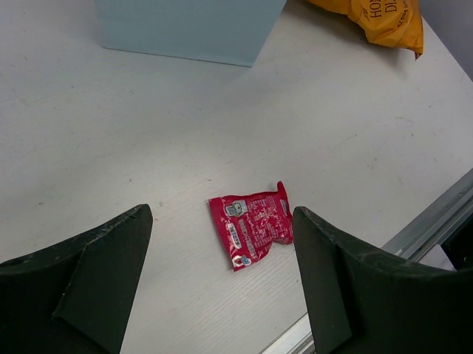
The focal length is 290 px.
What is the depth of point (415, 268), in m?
0.07
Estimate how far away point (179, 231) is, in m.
0.34
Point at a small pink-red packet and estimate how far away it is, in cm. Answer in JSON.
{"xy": [250, 228], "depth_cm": 34.8}
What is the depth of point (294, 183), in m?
0.40
